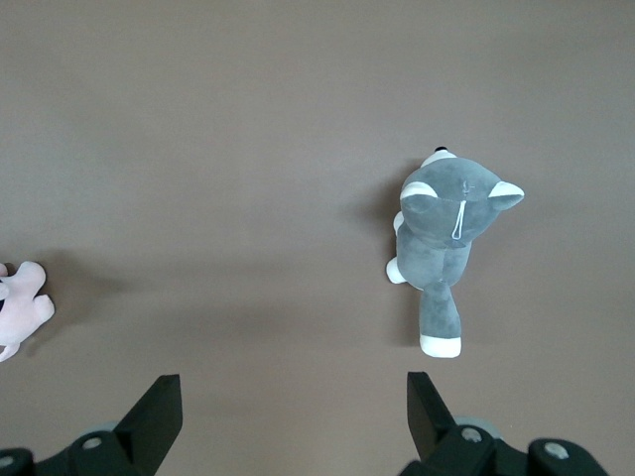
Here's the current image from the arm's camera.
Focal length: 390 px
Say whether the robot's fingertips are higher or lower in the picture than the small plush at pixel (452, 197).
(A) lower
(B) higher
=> A
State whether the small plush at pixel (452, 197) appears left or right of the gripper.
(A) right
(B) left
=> A
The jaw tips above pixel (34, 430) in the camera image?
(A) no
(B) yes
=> B
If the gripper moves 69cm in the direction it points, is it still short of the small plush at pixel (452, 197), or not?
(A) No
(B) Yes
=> A
